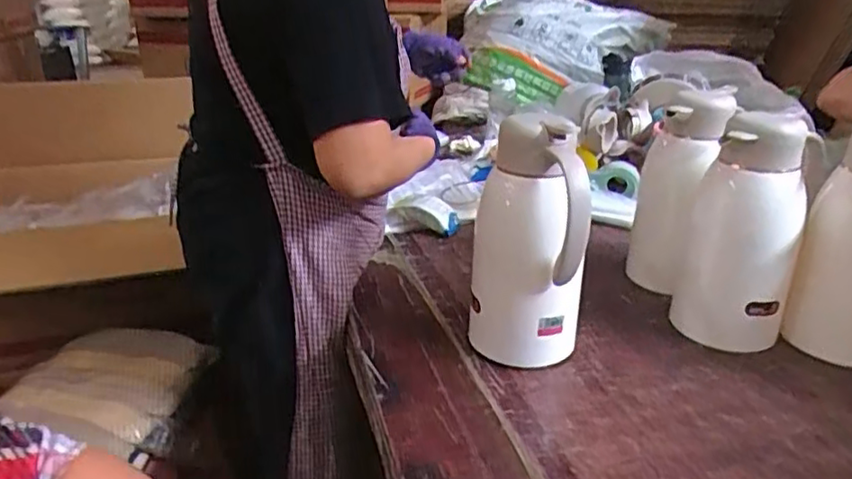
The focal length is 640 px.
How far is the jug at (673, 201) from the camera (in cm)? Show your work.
Opposite edges: (706, 90), (637, 285)
True span ≈ 29.8 cm
Span in the image = √((706 − 637)² + (285 − 90)²) = 207 px
Distance = focal length × true span ÷ span in the image = 640 × 29.8 ÷ 207 = 92.1 cm
